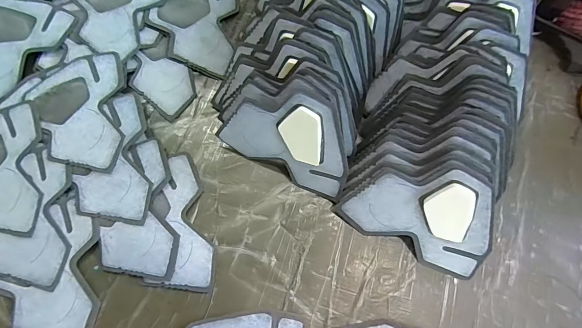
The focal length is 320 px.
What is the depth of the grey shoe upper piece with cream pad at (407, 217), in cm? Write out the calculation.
Opposite edges: (344, 195), (481, 262)
True size ≈ 13.0 cm
Apparent size = √((481 - 344)² + (262 - 195)²) = 153 px
Depth = focal length × true size / apparent size = 320 × 13.0 / 153 = 27.2 cm
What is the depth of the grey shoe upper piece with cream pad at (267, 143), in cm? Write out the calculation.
Opposite edges: (224, 122), (341, 188)
True size ≈ 11.8 cm
Apparent size = √((341 - 224)² + (188 - 122)²) = 134 px
Depth = focal length × true size / apparent size = 320 × 11.8 / 134 = 28.2 cm
